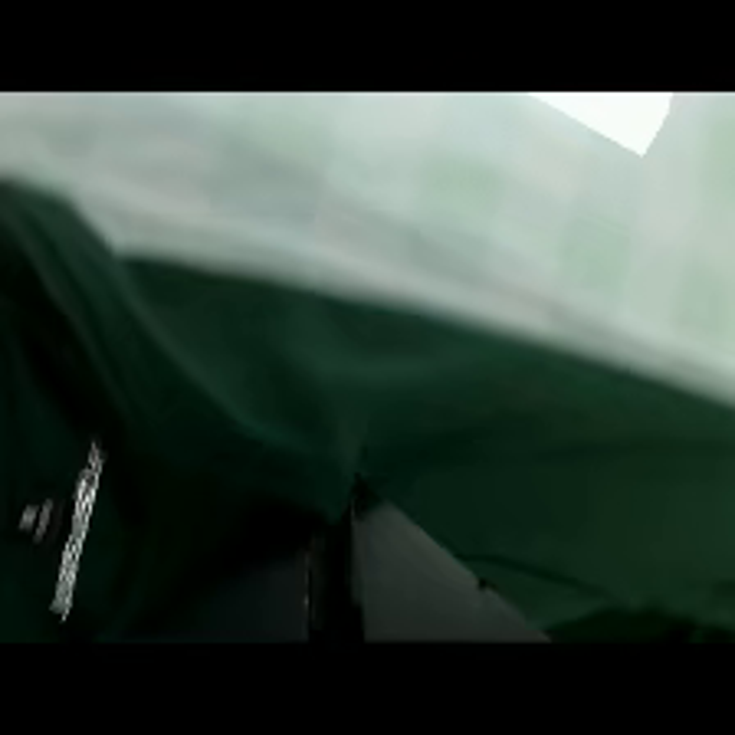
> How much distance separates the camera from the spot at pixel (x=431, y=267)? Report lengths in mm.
299 mm
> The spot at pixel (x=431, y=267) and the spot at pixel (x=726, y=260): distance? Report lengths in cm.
17.8 cm
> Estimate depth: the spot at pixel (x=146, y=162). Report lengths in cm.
24.4 cm
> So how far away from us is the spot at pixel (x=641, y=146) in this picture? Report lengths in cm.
34.9 cm
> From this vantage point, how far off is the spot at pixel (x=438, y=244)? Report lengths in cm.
30.0 cm
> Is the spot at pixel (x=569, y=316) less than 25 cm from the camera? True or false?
false
